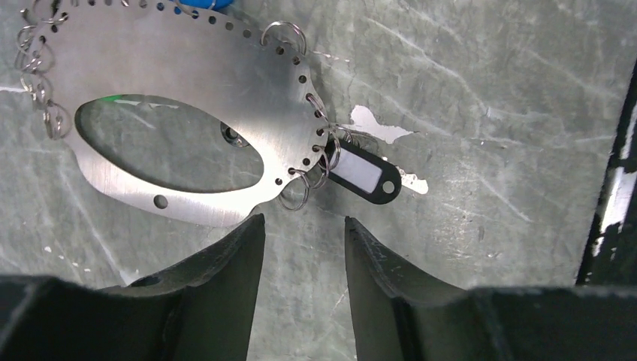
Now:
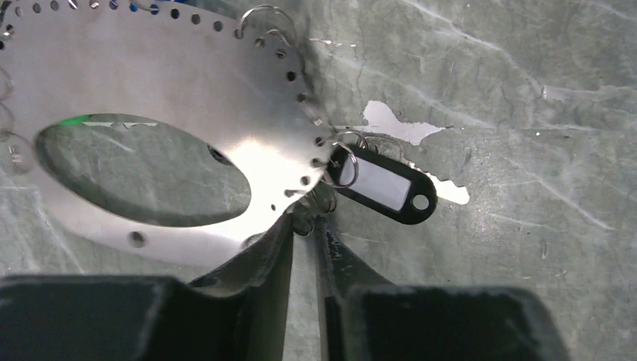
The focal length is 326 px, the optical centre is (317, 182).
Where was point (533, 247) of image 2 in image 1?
[474, 232]
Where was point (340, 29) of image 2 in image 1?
[338, 47]
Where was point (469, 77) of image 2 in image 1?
[434, 94]
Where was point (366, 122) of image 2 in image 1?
[352, 122]
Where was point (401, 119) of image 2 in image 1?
[380, 122]
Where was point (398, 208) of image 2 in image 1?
[371, 191]
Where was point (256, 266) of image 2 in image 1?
on the gripper
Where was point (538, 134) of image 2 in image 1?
[482, 143]
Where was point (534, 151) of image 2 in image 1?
[479, 156]
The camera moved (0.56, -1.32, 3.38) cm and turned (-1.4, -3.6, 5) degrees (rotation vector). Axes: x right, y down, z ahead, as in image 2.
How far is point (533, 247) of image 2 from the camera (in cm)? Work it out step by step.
In image 1: (474, 232)
Lens distortion: small
Without the rotation = (474, 232) rotated by (1.4, 3.6, -5) degrees = (503, 210)
Disparity in y = 210 - 247 = -37 px
Pixels from centre = 210 - 182 = 28 px
Depth = (focal length * move down - pixels from centre * move ahead) / disparity = (326 * (-1.32) - 28 * 3.38) / (-37) = (-430.32 - 94.64) / (-37) = -524.96 / (-37) = 14.2 cm
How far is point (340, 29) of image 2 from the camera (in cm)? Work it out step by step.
In image 1: (338, 47)
Lens distortion: small
Without the rotation = (338, 47) rotated by (1.4, 3.6, -5) degrees = (347, 35)
Disparity in x = 347 - 340 = 7 px, too small to triangulate
Depth by eye: about 13.5 cm
